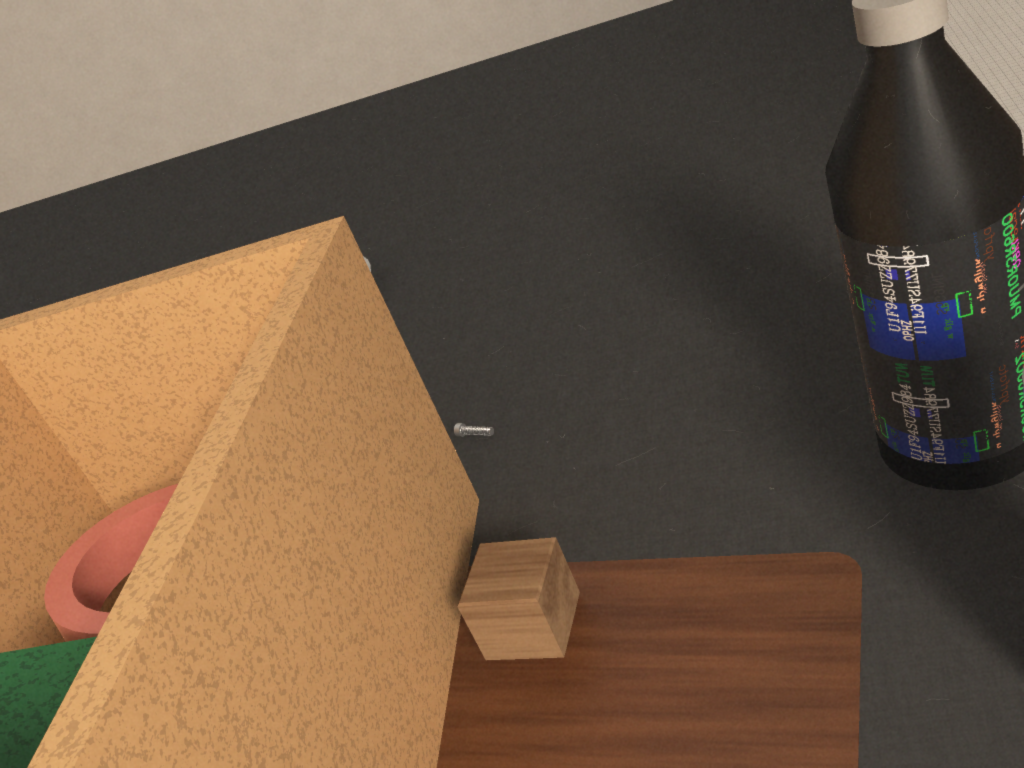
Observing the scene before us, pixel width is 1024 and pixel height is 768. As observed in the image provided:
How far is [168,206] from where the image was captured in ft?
3.897

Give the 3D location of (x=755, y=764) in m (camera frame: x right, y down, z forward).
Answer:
(0.085, 0.133, 0.360)

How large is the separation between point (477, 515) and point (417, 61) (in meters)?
3.244

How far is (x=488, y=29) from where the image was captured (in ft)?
11.559

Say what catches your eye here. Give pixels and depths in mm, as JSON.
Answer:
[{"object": "block", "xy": [520, 599], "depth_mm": 414}]

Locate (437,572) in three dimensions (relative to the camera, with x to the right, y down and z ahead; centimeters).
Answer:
(-3.3, 8.4, 45.6)

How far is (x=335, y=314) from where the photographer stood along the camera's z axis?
41.6 centimetres

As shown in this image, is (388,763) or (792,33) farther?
(792,33)

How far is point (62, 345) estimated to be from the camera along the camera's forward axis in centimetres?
48.5

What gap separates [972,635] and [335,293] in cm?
27.6

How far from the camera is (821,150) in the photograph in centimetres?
73.2

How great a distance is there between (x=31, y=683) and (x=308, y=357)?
149 millimetres

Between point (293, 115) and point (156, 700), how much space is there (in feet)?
11.523

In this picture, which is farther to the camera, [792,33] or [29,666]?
[792,33]

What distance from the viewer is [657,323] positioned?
0.619m

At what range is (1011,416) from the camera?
41.0 cm

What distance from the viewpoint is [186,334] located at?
475mm

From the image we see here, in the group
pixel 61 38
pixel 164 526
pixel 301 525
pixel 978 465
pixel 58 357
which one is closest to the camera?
pixel 164 526
